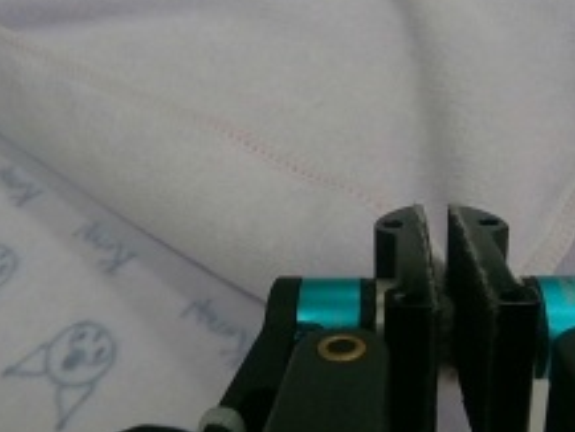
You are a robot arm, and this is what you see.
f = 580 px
Based on this photo, what's the distance between point [67, 290] and point [223, 46]? Use a full sentence. -> Taking depth into account, point [67, 290] and point [223, 46] are 0.112m apart.
Need depth of point [483, 226] from the camera. Use a full sentence. -> The camera depth at point [483, 226] is 0.094m.
how far point [41, 398] from point [33, 322]
Use a full sentence. -> distance from point [41, 398] to point [33, 322] is roughly 0.025m
Range to point [33, 322]? Use a full sentence. -> The z-distance from the camera to point [33, 322] is 0.171m.
Work out how far point [223, 46] is from the camera's viewpoint. Use a full sentence. -> The camera's distance to point [223, 46] comes out to 0.234m.
Give the depth of point [86, 284] relative to the camera. Use a full sentence. -> The distance between the lens and point [86, 284] is 0.176m.
Would you say point [102, 202] lies more than 0.3m from where the camera is? Answer yes or no. -> no
